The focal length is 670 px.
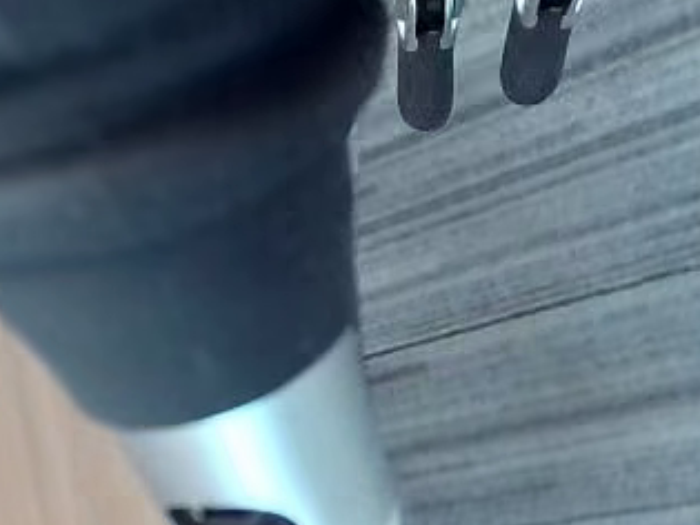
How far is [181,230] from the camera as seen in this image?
0.327ft

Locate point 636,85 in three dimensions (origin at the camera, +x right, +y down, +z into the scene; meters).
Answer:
(0.231, -0.143, 0.555)

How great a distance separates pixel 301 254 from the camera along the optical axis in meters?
0.126

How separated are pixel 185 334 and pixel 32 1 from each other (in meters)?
0.071

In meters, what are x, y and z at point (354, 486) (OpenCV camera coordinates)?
(0.001, 0.058, 0.175)

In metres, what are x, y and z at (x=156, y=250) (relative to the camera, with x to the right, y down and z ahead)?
(-0.029, -0.002, 0.101)

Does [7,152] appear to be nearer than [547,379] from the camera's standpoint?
Yes

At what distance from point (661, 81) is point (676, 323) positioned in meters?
0.193

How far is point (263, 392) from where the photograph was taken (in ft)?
0.469

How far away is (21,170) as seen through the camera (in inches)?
3.67

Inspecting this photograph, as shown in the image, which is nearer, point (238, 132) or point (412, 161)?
point (238, 132)

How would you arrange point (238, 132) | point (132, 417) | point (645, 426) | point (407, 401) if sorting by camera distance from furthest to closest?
point (407, 401)
point (645, 426)
point (132, 417)
point (238, 132)

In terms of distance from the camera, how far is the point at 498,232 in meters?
0.597

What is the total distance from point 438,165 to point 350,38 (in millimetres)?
539

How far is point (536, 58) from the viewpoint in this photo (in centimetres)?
16.7

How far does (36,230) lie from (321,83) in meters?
0.047

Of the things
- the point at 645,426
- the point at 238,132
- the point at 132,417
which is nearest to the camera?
the point at 238,132

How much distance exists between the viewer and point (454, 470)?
2.000 feet

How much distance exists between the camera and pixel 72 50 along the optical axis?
2.75 inches

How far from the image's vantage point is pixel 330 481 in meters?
0.167

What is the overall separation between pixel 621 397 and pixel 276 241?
506 millimetres

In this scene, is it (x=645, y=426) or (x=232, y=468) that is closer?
(x=232, y=468)

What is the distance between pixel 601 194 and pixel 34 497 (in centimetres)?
65.0
